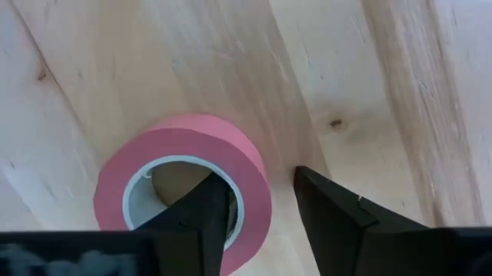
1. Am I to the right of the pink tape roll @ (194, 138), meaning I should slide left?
yes
